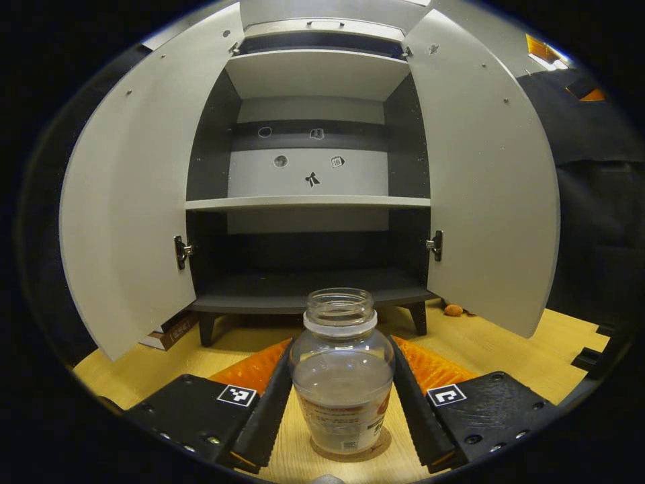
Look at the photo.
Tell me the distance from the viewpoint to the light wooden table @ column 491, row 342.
About 301 millimetres.
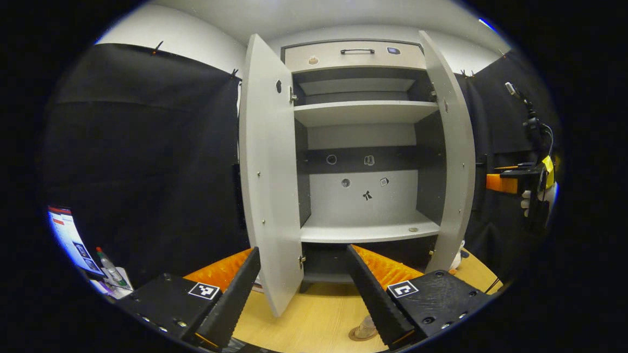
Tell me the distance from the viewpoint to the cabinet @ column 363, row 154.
About 679 millimetres.
